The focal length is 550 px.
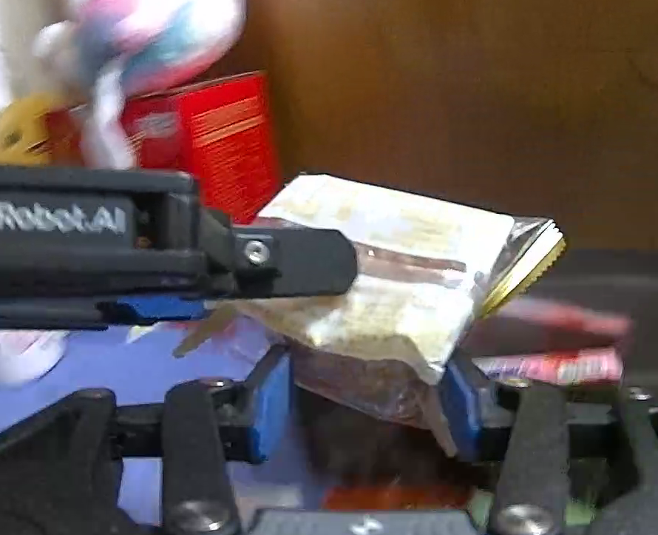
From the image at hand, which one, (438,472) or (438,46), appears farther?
(438,46)

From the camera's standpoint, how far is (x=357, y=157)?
45.2 centimetres

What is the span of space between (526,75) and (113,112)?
11.55 inches

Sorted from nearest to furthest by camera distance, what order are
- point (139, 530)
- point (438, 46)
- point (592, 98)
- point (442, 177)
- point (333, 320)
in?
point (139, 530)
point (333, 320)
point (592, 98)
point (438, 46)
point (442, 177)

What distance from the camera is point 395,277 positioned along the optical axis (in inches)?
6.22

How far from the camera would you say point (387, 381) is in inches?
5.91

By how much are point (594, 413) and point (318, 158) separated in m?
0.406

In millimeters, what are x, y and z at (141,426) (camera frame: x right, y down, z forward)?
(-32, 28, 89)

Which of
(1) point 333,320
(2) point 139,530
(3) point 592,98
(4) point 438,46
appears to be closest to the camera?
(2) point 139,530

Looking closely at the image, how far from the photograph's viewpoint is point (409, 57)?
15.35 inches

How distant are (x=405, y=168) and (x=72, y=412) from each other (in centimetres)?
38.2

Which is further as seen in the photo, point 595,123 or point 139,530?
point 595,123

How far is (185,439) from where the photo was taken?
0.078m

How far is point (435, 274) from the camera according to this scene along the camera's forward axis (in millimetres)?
155

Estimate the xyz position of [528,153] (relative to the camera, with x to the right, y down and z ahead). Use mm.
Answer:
(145, -82, 378)

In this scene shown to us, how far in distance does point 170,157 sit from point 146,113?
0.038 metres

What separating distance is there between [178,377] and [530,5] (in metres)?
0.354

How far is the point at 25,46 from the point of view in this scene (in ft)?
2.005

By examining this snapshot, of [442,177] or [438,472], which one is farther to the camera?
[442,177]

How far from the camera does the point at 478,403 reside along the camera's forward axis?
100mm

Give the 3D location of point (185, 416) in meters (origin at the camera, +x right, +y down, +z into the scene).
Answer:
(-0.023, 0.024, 0.085)

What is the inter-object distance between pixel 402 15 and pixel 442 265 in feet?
0.946

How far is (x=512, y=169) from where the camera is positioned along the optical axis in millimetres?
390
